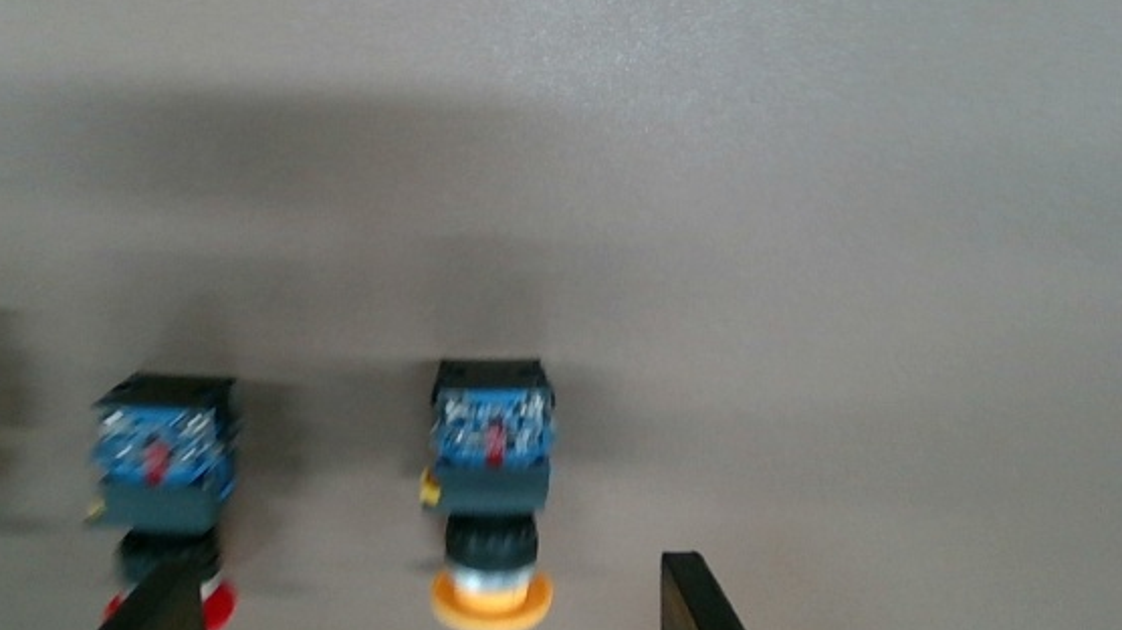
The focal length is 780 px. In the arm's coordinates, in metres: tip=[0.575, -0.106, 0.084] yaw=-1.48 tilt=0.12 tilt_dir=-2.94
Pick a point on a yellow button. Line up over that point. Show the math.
Yellow button: pixel (495, 493)
Where the gripper would land: (440, 432)
Offset right in the picture ≈ 0.016 m
Offset up in the picture ≈ -0.019 m
Picture right, in the arm's axes = (cos(yaw), sin(yaw)) = (cos(-1.48), sin(-1.48)) = (0.091, -0.996)
Picture up, in the arm's axes = (-sin(yaw), cos(yaw)) = (0.996, 0.091)
Move = offset right × picture right + offset up × picture up = 0.016 × (0.091, -0.996) + (-0.019) × (0.996, 0.091) = (-0.017, -0.018) m
New position = tip + move = (0.575, -0.106) + (-0.017, -0.018) = (0.558, -0.124) m
Length of the move = √((-0.017)² + (-0.018)²) = 0.025 m
Lined up to begin with (within 0.02 m)? 0.025 ≥ 0.02, so no
